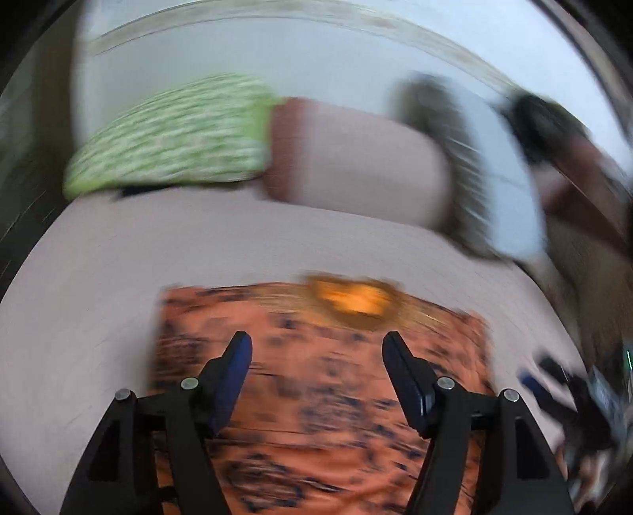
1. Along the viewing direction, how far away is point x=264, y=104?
0.526 m
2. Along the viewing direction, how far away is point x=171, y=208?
0.396 m
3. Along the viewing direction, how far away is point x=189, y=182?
0.436 m
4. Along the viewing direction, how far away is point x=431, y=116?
0.527 m
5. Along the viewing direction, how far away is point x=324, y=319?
0.290 m
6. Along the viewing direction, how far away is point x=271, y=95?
0.577 m
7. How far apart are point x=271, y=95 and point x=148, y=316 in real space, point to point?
0.675 m
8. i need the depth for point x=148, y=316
0.247 m
